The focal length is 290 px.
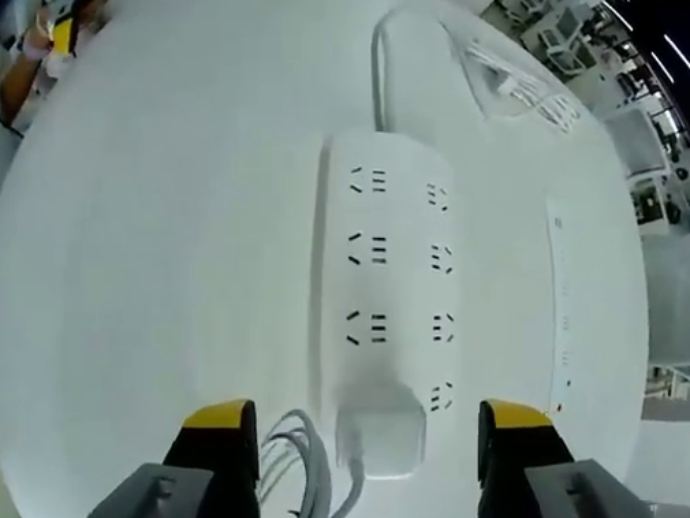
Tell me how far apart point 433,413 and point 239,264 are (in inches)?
5.78

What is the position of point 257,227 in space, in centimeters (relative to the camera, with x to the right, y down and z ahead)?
(-5.3, -1.9, 16.9)

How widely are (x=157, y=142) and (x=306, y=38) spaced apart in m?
0.169

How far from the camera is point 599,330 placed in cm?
28.7

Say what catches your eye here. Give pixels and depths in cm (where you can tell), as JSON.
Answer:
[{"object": "small white block-shaped charger", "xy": [383, 442]}, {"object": "long white plastic power strip", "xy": [391, 268], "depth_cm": 15.9}, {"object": "smooth white desk", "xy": [138, 295], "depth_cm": 13.7}]

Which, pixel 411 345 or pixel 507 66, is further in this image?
pixel 507 66

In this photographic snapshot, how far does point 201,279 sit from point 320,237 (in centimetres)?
7.7

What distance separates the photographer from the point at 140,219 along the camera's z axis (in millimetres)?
146

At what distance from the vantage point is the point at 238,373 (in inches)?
5.80

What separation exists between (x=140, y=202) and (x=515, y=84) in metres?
0.425

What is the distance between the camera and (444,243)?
17.7cm

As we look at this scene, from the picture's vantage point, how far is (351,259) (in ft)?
0.516

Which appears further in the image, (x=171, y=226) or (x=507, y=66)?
(x=507, y=66)

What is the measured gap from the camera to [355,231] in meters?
0.161

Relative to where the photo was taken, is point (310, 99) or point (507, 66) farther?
point (507, 66)

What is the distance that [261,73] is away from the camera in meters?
0.194

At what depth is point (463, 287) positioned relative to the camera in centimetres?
20.9

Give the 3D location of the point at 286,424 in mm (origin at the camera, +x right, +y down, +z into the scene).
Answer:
(-37, 97, 149)
